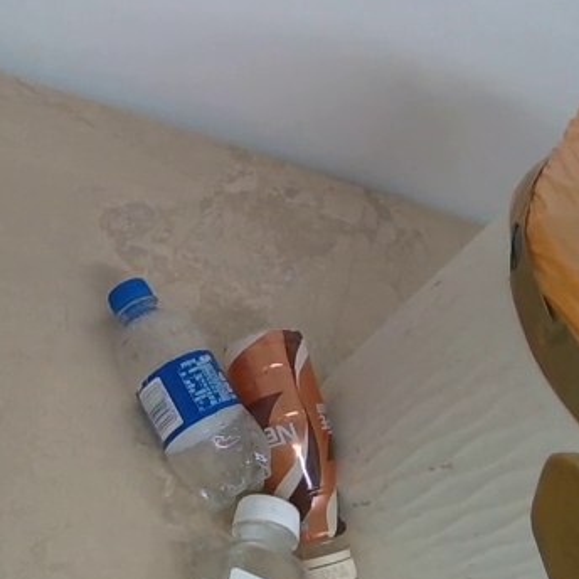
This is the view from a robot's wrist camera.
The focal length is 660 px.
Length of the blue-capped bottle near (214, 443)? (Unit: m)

About 0.156 metres.

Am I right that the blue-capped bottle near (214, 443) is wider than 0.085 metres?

No.

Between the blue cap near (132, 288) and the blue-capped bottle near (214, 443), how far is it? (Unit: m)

About 0.121 metres.

